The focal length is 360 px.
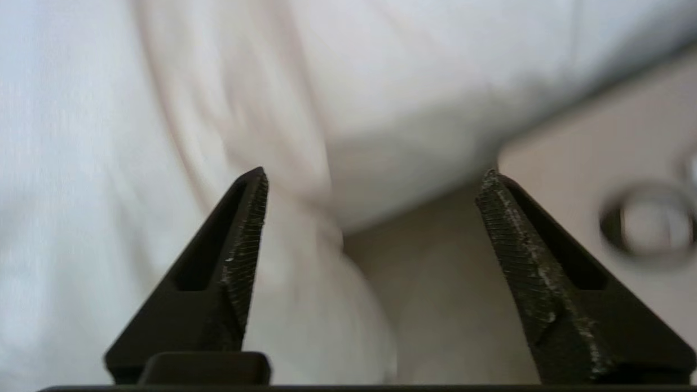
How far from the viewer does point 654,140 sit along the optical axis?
0.285 metres

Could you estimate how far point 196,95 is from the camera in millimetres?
203

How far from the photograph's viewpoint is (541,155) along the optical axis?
0.297 metres

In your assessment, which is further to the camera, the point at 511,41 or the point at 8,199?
the point at 511,41

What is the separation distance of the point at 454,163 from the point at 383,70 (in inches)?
5.53

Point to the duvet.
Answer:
(301, 307)

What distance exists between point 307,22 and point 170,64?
0.260 feet

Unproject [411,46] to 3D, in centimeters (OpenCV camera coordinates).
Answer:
(4.7, -11.1, 26.9)

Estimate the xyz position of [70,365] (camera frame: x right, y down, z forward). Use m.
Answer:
(-0.180, 0.110, 0.234)

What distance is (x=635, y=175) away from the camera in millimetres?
282

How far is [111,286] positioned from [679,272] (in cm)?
38.3

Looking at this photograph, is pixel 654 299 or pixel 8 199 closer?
pixel 8 199

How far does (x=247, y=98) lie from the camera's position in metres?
0.205

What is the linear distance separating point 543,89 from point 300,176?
0.220 meters

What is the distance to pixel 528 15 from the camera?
0.904 feet

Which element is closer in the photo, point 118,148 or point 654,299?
point 118,148

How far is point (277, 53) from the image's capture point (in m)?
0.203

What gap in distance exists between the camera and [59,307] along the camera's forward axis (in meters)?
0.211
